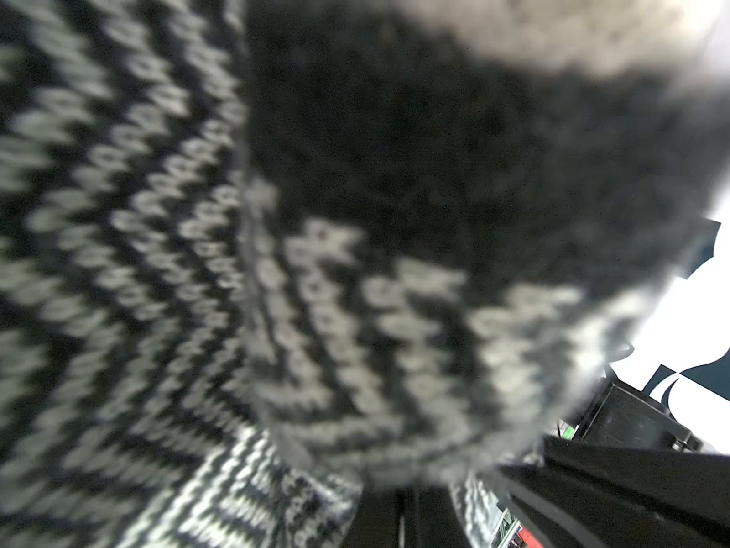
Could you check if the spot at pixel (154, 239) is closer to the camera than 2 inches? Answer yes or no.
No.
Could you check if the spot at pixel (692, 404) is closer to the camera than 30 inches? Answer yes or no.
Yes.
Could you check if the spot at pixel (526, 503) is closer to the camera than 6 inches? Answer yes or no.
Yes.
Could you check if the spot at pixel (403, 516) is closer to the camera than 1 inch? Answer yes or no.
No.
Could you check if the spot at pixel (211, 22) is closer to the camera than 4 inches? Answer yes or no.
Yes.
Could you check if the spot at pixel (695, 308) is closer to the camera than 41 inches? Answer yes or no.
Yes.
